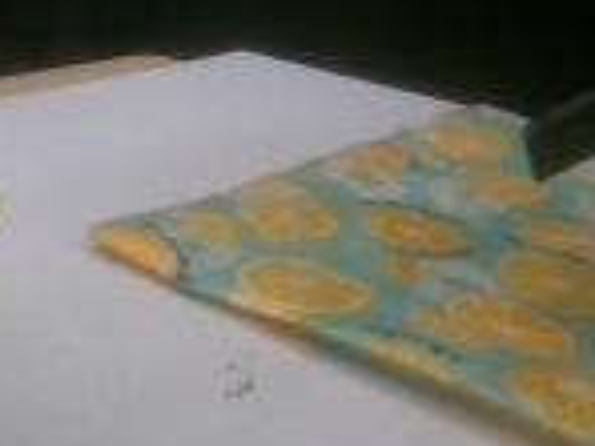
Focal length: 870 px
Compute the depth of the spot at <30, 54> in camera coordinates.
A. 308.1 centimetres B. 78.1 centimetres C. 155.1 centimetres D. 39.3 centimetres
C
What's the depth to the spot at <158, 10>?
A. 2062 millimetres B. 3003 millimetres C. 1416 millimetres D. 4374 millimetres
C
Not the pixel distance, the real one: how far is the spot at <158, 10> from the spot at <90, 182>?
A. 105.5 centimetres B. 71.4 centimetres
A
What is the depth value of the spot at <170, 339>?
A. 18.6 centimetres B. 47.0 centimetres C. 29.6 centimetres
C
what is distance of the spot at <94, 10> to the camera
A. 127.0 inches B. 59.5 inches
B
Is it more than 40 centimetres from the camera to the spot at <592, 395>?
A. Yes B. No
B
